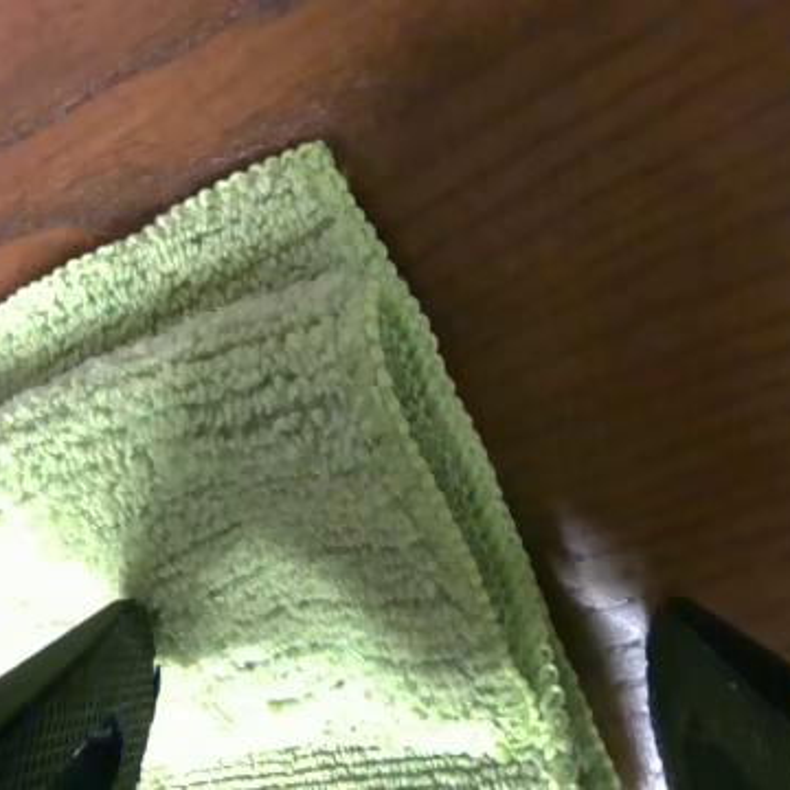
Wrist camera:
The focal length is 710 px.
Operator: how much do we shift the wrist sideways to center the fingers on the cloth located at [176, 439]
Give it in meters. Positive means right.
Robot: -0.030
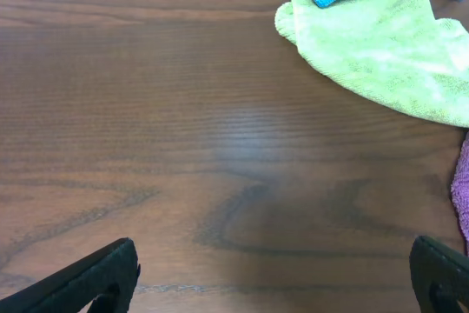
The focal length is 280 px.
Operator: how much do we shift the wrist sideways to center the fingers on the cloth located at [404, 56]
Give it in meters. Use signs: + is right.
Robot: 0.114
